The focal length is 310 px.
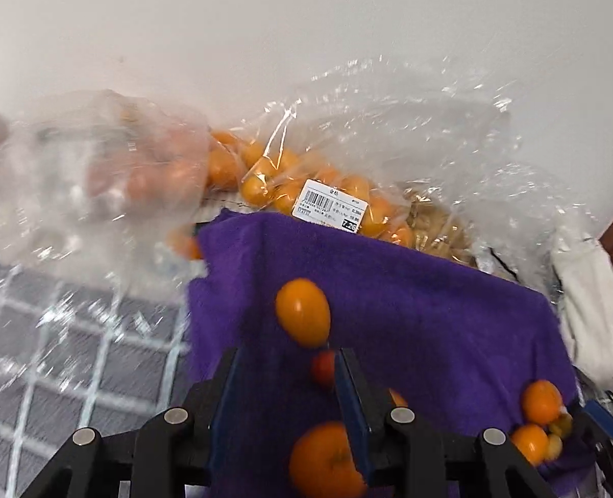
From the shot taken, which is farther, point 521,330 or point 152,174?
point 521,330

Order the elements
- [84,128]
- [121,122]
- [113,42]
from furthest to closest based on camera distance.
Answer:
1. [113,42]
2. [121,122]
3. [84,128]

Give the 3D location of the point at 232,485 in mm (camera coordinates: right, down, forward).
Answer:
(-32, 106, 109)

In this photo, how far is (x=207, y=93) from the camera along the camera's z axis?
28.4 centimetres

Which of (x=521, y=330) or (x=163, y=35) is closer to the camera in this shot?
(x=163, y=35)

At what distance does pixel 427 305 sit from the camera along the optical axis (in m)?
0.25

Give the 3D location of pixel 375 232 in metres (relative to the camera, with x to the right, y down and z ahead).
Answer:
(0.061, -0.015, 0.273)

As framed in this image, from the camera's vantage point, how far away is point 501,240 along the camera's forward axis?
30.9 centimetres

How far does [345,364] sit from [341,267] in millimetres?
126

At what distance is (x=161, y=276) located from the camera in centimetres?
17.9

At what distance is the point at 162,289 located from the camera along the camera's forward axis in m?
0.18

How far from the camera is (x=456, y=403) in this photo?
19.0 centimetres

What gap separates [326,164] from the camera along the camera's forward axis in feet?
0.92

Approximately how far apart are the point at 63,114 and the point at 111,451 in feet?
0.75

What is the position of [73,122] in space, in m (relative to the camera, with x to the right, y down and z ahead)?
(-0.163, -0.095, 0.165)

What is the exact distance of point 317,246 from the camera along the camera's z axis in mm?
219

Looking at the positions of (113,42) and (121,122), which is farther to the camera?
(113,42)

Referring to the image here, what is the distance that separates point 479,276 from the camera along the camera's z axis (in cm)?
25.6

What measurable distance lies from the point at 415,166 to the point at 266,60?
0.603 feet

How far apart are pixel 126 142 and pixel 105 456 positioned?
0.672ft

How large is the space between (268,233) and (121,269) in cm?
9.9

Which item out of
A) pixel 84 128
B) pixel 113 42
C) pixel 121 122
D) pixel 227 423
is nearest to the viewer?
pixel 227 423

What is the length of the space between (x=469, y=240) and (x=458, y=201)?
4.6 cm
